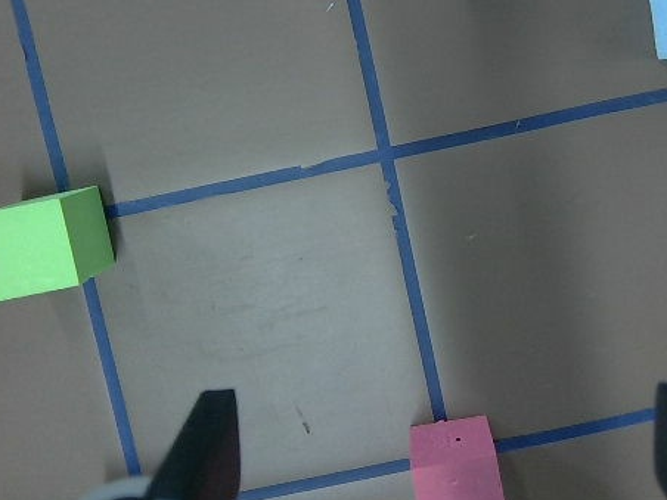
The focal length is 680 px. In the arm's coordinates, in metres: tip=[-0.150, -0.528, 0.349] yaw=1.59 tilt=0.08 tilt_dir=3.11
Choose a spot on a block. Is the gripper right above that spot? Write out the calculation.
Block: pixel (42, 245)
Spot straight below the gripper: (408, 217)
Offset right in the image ≈ -0.244 m
Offset up in the image ≈ -0.006 m
Image right, in the arm's axes = (cos(yaw), sin(yaw)) = (cos(1.59), sin(1.59)) = (-0.019, 1.000)
Image up, in the arm's axes = (-sin(yaw), cos(yaw)) = (-1.000, -0.019)
Move = offset right · image right + offset up · image up = -0.244 · (-0.019, 1.000) + (-0.006) · (-1.000, -0.019) = (0.011, -0.244) m
Goal = tip + move = (-0.150, -0.528) + (0.011, -0.244) = (-0.139, -0.772) m
Distance to move = √(0.011² + (-0.244)²) = 0.244 m
Lined up (within 0.02 m)? 0.244 ≥ 0.02, so no
